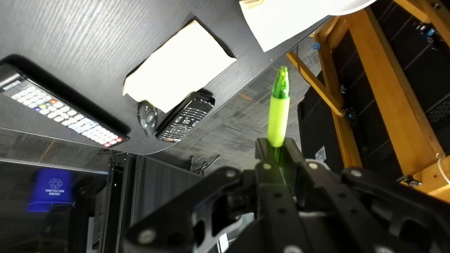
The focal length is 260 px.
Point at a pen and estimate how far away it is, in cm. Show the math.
Location: (278, 121)
Opposite edges: (274, 147), (283, 66)
Size in the image = sqrt((283 - 274)^2 + (147 - 66)^2) = 81 px
Physical size: about 4.9 cm
Distance = focal length * physical size / size in the image = 260 * 4.9 / 81 = 15.7 cm
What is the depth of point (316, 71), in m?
1.732
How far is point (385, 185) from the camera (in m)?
0.110
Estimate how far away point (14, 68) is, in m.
0.325
